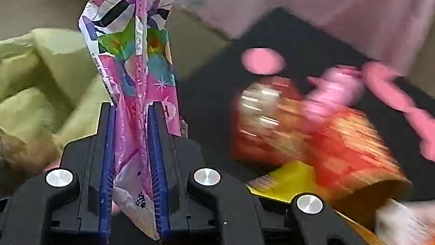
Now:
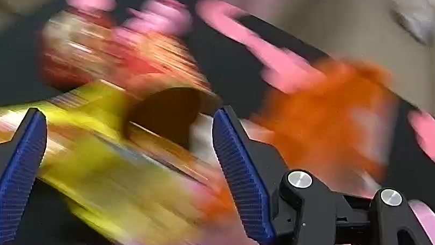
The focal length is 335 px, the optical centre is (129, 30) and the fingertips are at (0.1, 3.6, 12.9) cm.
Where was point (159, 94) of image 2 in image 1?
[369, 186]
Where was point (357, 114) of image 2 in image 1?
out of view
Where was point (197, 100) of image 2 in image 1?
[392, 188]
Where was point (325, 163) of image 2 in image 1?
out of view
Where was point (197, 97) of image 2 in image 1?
[394, 184]
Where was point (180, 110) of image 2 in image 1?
[377, 198]
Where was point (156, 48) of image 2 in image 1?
[353, 130]
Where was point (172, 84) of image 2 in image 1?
[382, 177]
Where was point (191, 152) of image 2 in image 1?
[378, 236]
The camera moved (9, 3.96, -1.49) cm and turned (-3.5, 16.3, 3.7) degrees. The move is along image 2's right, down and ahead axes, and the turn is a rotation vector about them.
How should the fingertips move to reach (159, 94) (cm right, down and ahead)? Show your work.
Same point in image 1: (369, 186)
Lens distortion: too large to triangulate
Depth ≈ 21.5 cm
Right of the camera = (x - centre x) · depth / focal length = (159 - 129) · 21.5 / 335 = 1.9 cm
Down from the camera = (y - centre y) · depth / focal length = (94 - 30) · 21.5 / 335 = 4.1 cm
Offset = (right, down, depth) - fingertips = (1.9, 4.1, 21.5) - (0.1, 3.6, 12.9) = (1.8, 0.5, 8.6) cm
Between the fingers? no
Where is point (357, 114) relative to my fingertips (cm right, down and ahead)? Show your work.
Same point in image 1: out of view, so can't triangulate
Depth ≈ 16.7 cm
Right of the camera ≈ 14.1 cm
Down from the camera ≈ 5.2 cm
Offset = (right, down, depth) - fingertips = (14.1, 5.2, 16.7) - (0.1, 3.6, 12.9) = (14.0, 1.6, 3.8) cm
Between the fingers? no
